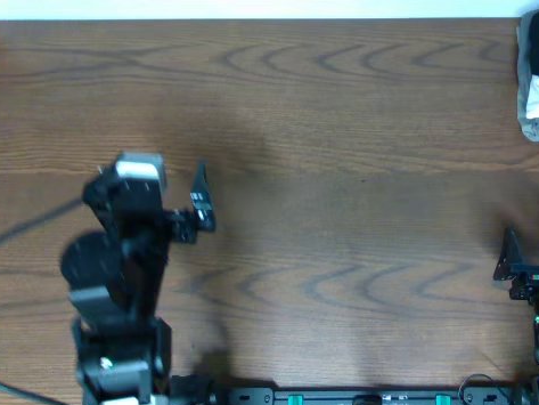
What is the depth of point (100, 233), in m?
0.489
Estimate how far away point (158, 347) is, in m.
0.514
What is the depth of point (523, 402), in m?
0.699
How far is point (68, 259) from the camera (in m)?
0.476
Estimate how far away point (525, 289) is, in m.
0.714
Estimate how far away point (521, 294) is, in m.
0.734
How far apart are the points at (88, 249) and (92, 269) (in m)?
0.023
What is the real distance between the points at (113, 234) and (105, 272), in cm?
3.8
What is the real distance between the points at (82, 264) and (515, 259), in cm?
53.2
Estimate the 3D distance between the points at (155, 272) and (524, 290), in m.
0.483
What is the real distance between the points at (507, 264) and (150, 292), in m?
0.457
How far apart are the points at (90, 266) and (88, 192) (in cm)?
13.9
